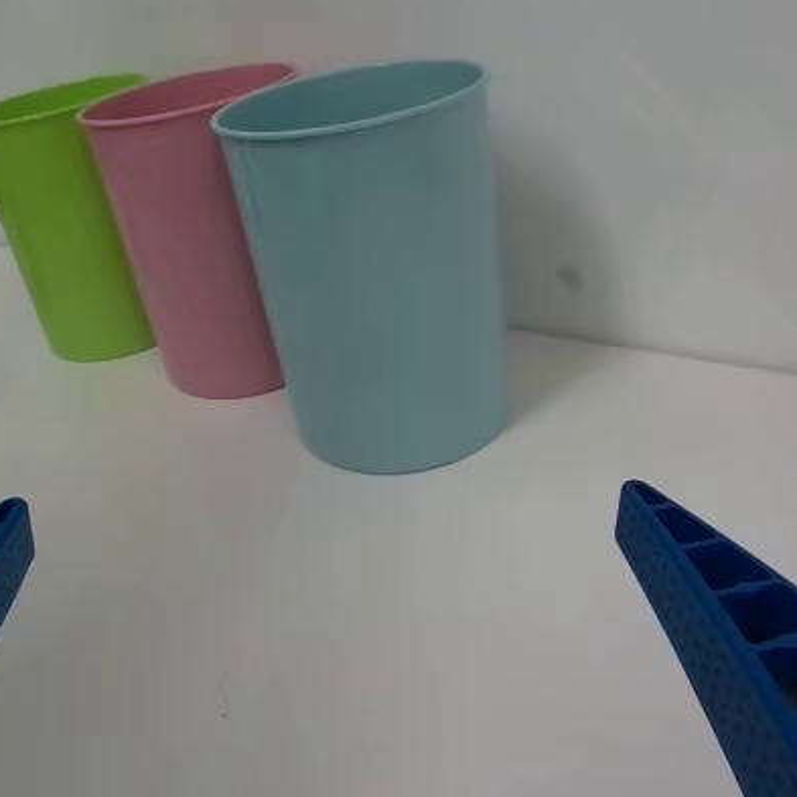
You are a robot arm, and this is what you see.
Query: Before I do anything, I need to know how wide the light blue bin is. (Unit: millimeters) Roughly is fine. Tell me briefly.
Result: Approximately 138 mm.
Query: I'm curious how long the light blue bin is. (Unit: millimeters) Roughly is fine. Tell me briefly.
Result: I make the light blue bin about 265 mm.
